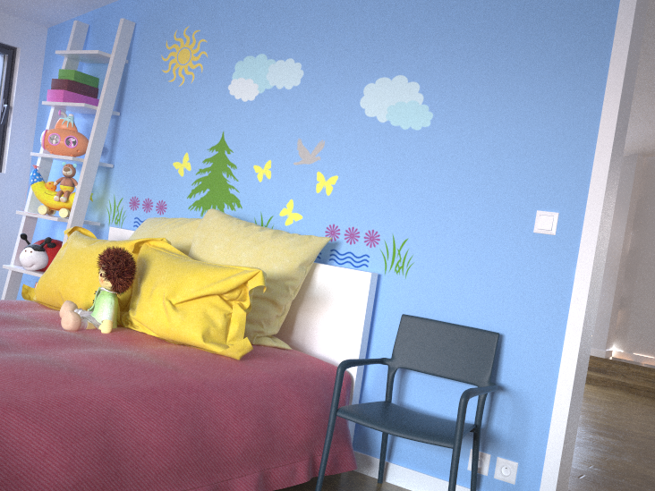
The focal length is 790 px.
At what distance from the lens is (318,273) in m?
3.25

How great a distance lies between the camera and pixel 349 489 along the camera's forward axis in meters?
2.94

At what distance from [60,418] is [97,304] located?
3.18ft

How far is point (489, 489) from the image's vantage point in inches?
113

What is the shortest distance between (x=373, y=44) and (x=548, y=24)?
725 millimetres

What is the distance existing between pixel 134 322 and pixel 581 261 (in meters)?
1.61

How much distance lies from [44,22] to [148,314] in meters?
2.34

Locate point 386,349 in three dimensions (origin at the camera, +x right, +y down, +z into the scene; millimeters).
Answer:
(234, 415, 3152)

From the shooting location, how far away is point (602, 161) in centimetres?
272

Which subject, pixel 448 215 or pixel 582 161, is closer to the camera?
pixel 582 161

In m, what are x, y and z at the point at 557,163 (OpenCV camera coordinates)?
(0.81, -0.29, 2.82)

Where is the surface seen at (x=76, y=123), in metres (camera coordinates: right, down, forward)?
(-1.36, -0.66, 4.29)

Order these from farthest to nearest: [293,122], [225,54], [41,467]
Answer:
[225,54] → [293,122] → [41,467]

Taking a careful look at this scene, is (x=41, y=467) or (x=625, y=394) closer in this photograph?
(x=41, y=467)

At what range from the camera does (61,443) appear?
1.92 m

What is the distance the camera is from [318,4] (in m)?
3.45

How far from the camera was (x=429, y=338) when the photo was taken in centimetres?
297

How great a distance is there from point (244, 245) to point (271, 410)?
78 cm

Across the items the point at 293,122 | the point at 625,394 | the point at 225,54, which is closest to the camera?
the point at 293,122

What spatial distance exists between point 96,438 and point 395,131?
68.8 inches

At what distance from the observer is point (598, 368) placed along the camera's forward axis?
8.72 metres

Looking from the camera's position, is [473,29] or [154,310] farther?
[473,29]

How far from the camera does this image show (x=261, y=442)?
254 cm
